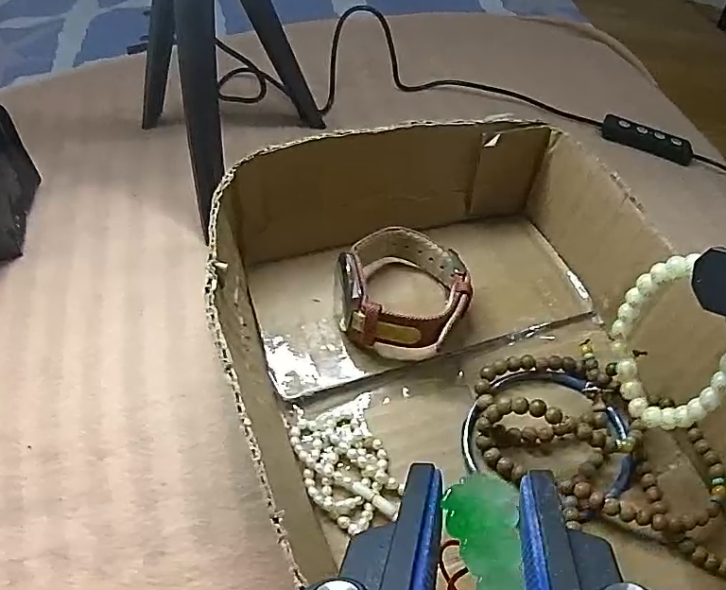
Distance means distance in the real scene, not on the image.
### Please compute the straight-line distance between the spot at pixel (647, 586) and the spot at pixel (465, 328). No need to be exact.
13 cm

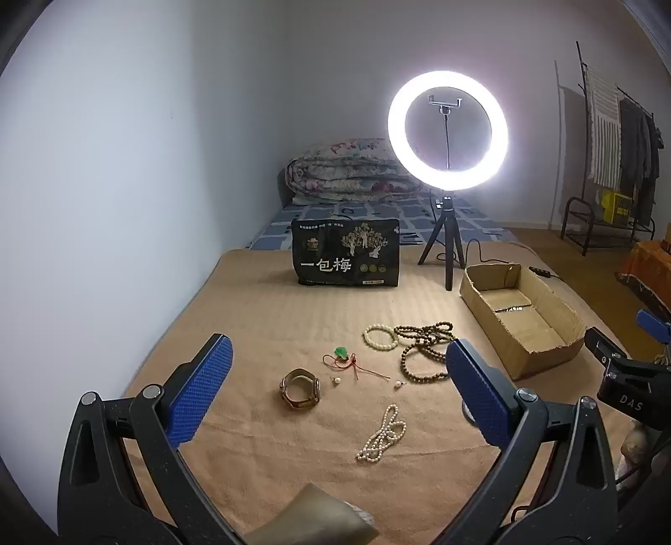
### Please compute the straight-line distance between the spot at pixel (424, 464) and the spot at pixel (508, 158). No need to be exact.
204 cm

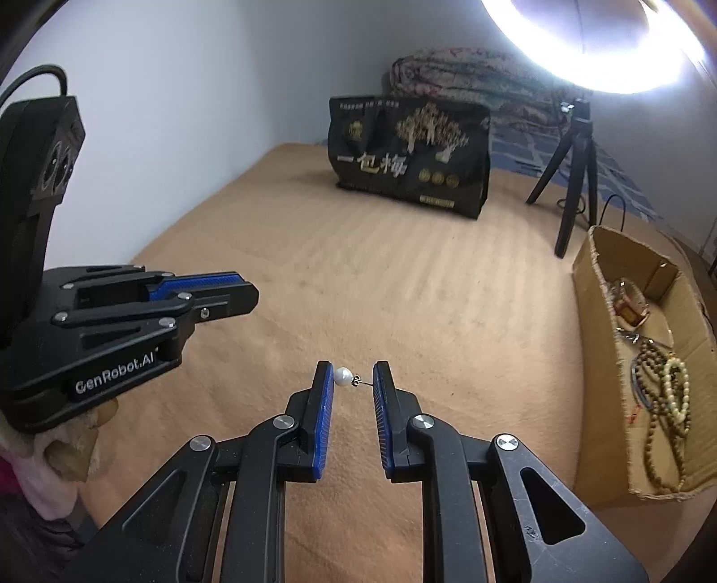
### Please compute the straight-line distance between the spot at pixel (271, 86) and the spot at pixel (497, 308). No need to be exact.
65 cm

